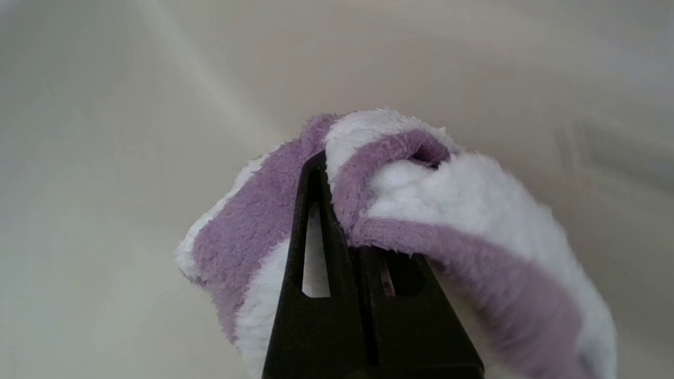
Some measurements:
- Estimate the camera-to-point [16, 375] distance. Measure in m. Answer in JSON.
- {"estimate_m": 0.201}
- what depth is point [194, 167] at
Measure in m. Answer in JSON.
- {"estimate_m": 0.253}
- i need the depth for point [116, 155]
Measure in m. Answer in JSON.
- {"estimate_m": 0.240}
